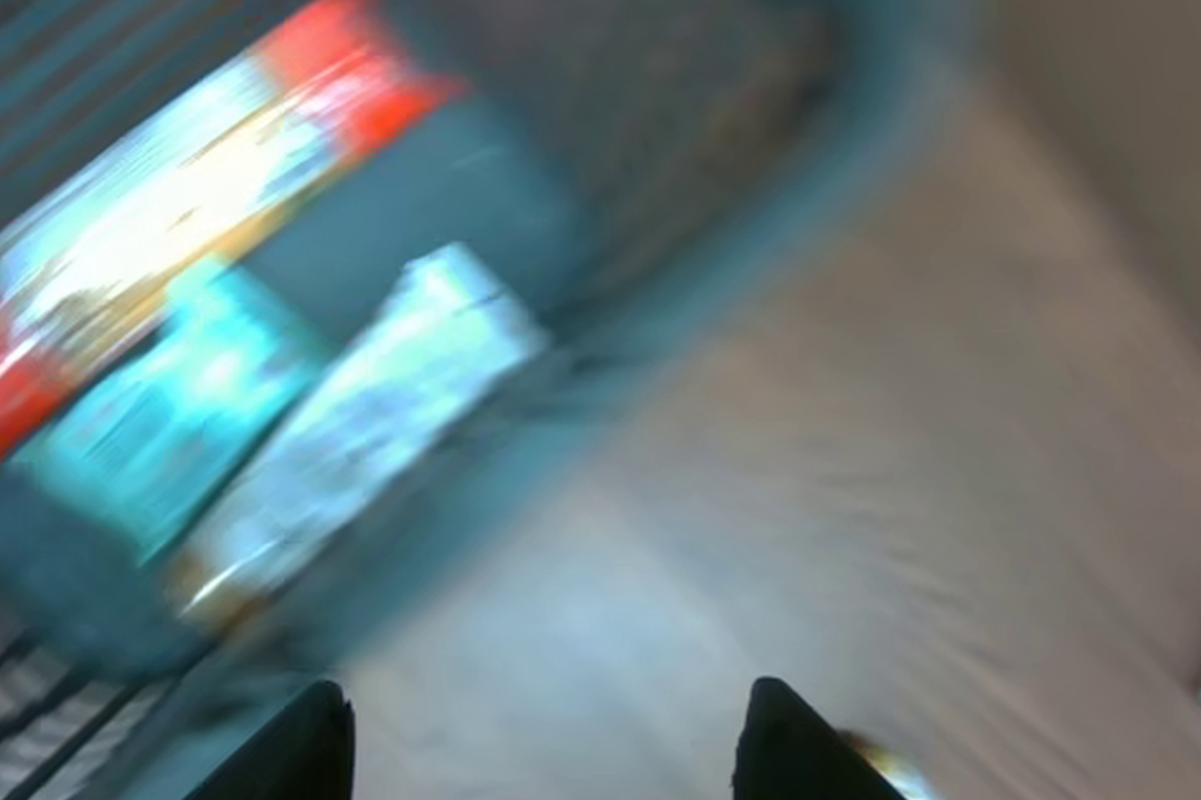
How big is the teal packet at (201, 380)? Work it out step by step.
Physical size ≈ 14.3 cm
Endpoints: (83, 512), (275, 298)
Apparent size = √((275 − 83)² + (512 − 298)²) = 288 px
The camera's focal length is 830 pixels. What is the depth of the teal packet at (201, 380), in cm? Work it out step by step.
Depth = focal length × physical size ÷ apparent size = 830 × 14.3 ÷ 288 = 41.2 cm
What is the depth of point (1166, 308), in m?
0.549
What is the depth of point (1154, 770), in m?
0.512
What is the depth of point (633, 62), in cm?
50.3
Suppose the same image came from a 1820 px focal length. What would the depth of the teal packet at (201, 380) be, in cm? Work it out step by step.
Depth = focal length × physical size ÷ apparent size = 1820 × 14.3 ÷ 288 = 90.4 cm
